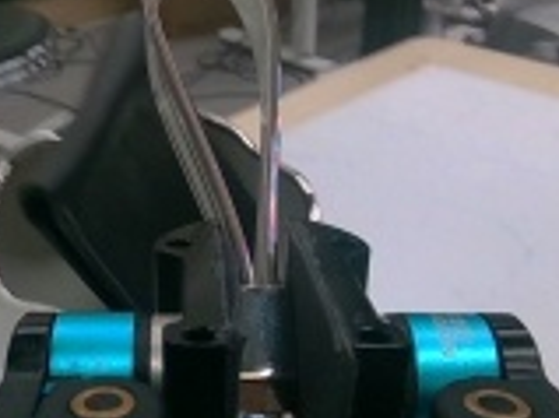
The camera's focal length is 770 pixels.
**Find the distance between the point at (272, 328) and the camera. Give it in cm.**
10.1

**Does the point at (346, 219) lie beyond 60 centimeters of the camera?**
No.

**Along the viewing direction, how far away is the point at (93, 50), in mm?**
2512

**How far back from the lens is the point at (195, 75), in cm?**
231.3

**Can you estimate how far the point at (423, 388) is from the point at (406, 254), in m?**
0.345

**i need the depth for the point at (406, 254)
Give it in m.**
0.425

